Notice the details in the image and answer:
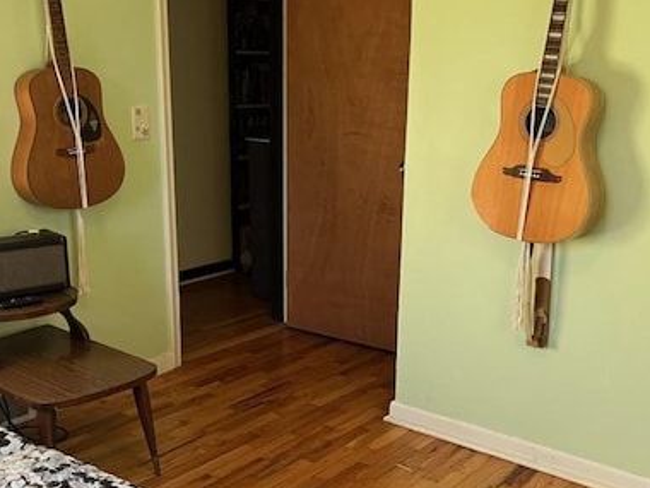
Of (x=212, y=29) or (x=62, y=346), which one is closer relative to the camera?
(x=62, y=346)

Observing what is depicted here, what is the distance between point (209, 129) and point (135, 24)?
1.80m

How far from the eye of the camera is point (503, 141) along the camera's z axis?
2478 millimetres

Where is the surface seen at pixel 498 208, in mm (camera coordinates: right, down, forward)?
(533, -109, 2514)

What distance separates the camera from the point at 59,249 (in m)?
2.64

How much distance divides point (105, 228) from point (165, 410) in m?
0.73

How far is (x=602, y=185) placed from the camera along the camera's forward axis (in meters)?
2.40

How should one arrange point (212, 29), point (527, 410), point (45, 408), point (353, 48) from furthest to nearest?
point (212, 29)
point (353, 48)
point (527, 410)
point (45, 408)

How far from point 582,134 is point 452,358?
923 mm

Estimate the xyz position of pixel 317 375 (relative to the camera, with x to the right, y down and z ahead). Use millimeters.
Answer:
(-33, 569, 3488)

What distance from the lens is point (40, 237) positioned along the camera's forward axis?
2626mm

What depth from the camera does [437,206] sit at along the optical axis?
279 cm

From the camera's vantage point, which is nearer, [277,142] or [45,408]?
[45,408]

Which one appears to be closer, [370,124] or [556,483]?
[556,483]

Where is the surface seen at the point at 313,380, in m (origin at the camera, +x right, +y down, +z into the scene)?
(-0.05, 0.58, 3.43)

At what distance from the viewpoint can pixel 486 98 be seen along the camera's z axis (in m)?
2.61

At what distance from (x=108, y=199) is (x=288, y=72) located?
119cm

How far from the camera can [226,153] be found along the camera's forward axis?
5.06 metres

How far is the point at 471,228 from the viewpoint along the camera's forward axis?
8.92 feet

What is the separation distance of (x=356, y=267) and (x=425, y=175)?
3.50ft

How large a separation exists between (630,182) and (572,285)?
0.36m

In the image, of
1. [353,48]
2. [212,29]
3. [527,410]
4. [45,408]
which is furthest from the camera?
[212,29]

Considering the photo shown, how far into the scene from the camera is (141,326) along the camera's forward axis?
334cm
